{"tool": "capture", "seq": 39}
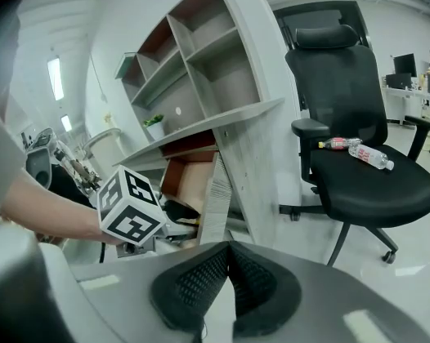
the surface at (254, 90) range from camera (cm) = 45
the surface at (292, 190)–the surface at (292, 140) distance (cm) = 29
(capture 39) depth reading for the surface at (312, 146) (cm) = 51
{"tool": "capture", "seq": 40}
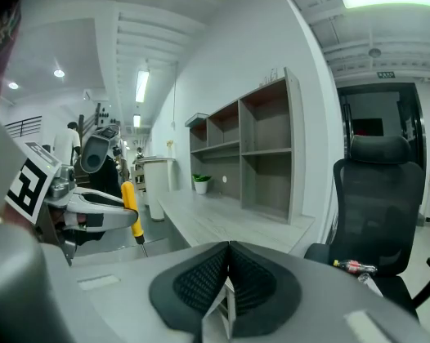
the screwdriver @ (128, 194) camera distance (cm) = 17
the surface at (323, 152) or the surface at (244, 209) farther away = surface at (244, 209)
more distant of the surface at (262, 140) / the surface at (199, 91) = surface at (199, 91)
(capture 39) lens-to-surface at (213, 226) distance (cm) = 23
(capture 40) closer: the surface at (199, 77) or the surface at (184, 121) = surface at (199, 77)
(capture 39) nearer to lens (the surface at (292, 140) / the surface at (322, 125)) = surface at (322, 125)
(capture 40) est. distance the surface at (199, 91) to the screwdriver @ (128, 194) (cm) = 125
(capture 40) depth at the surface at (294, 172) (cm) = 36
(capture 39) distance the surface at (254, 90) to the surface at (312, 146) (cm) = 40
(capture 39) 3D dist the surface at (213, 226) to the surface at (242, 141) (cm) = 20
